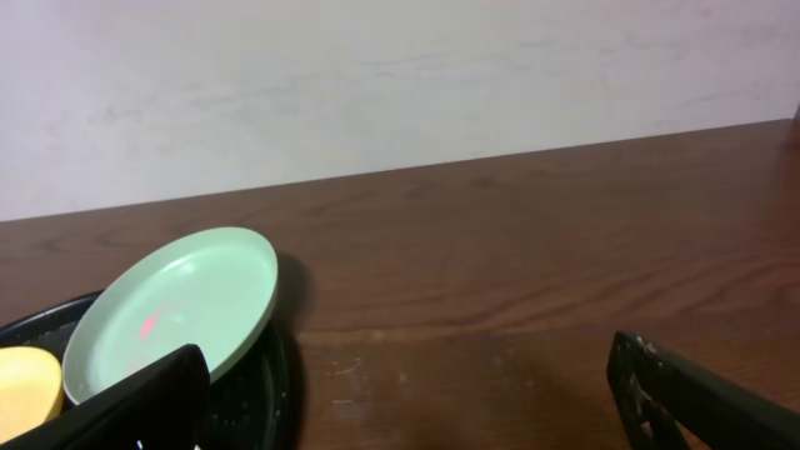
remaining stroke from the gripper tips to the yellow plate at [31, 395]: 161 millimetres
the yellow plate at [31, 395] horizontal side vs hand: left
